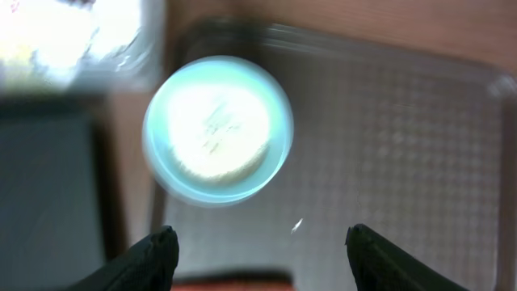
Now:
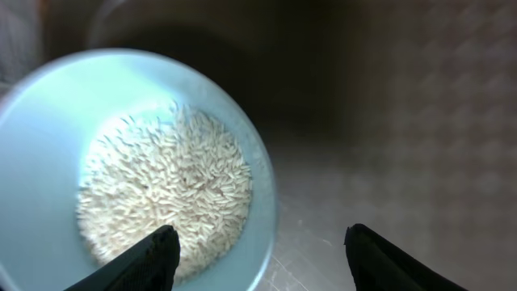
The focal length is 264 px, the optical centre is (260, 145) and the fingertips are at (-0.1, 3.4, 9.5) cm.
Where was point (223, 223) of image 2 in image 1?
[253, 158]
